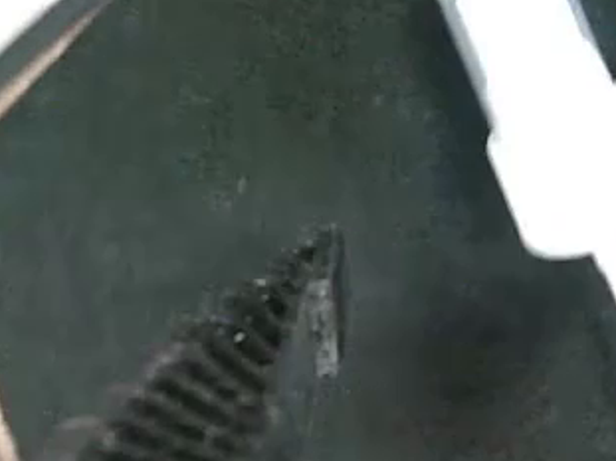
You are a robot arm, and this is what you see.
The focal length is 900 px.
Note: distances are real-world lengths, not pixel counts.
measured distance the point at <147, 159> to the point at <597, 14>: 7 centimetres
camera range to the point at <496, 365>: 16 centimetres
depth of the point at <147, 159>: 15 centimetres
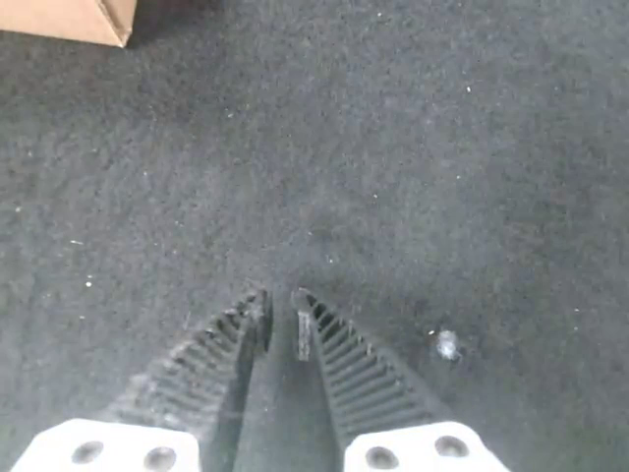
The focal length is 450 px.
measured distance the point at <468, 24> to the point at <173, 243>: 12 centimetres
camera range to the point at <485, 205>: 14 centimetres
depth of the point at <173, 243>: 14 centimetres
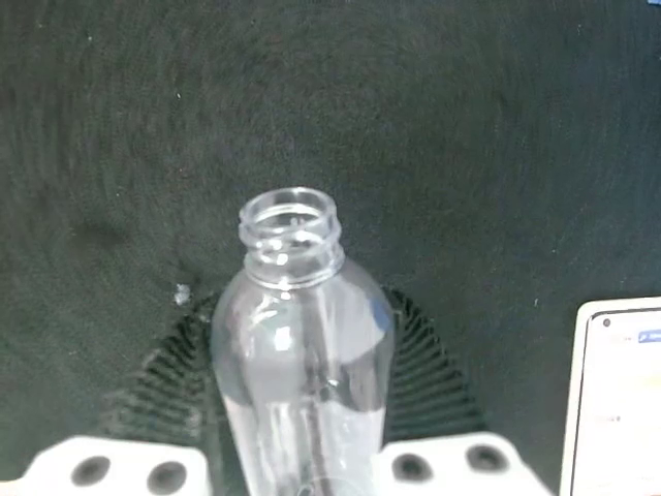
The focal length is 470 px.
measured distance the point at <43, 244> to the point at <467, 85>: 20 centimetres
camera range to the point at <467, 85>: 22 centimetres
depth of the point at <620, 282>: 24 centimetres
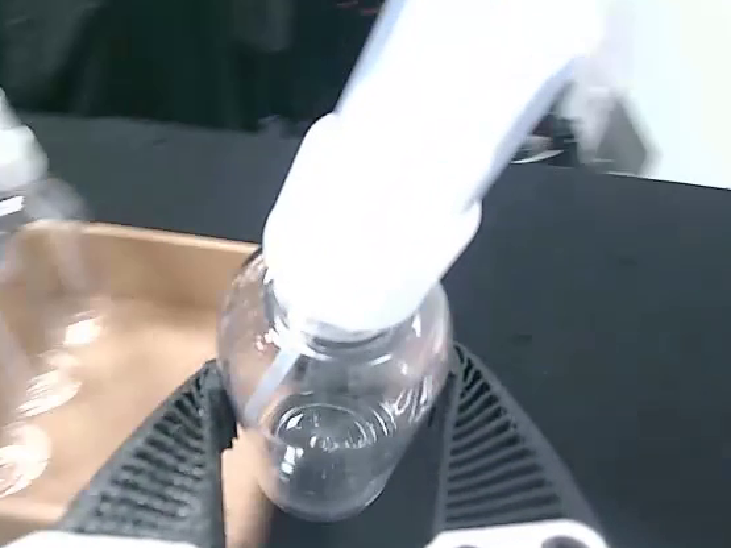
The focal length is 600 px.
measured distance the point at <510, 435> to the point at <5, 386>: 27 centimetres
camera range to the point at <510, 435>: 10 centimetres
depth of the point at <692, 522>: 26 centimetres
